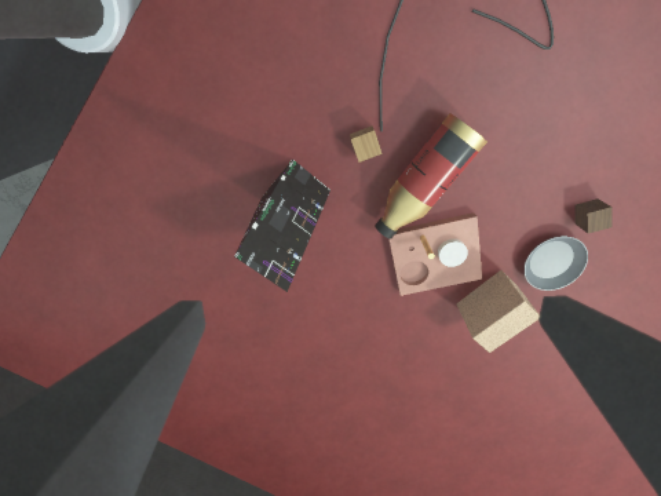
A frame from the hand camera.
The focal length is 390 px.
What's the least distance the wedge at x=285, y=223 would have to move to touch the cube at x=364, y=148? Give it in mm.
59 millimeters.
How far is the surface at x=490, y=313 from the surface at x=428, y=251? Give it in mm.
143 millimeters.
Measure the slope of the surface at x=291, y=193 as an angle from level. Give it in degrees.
68 degrees.
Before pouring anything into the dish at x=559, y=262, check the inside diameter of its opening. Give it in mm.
90 millimeters.
